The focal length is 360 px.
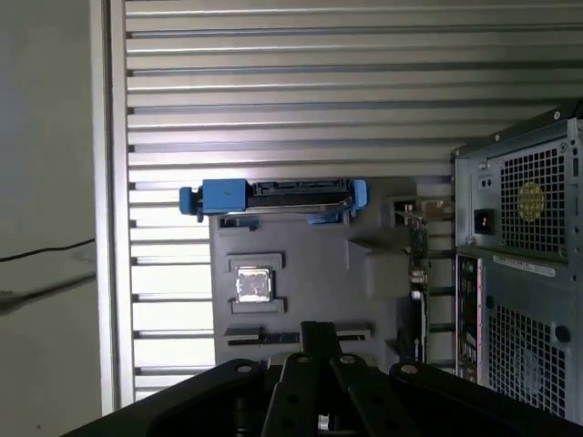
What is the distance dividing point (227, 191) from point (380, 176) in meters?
0.209

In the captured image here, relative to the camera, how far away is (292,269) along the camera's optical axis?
372mm

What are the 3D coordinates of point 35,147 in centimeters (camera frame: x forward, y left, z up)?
(119.5, 85.9, 25.3)

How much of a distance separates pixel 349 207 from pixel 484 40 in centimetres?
28.1

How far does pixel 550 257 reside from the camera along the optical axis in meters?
0.252

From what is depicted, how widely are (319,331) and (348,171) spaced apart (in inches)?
10.12

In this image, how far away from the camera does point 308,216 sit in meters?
0.365

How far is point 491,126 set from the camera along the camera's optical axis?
377mm

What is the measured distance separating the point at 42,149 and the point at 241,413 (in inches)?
55.10

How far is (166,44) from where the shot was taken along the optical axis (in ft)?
1.236

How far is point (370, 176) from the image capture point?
0.378 m

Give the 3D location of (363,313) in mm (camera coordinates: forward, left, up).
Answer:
(372, -74, -95)

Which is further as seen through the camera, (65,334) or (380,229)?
(65,334)

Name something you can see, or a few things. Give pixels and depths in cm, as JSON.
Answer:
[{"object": "hard drive", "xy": [274, 195], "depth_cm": 22.5}]

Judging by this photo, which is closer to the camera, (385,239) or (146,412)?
(146,412)

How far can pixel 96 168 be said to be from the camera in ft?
1.232

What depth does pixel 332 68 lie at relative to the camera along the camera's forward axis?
37.7cm

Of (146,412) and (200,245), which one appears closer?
(146,412)
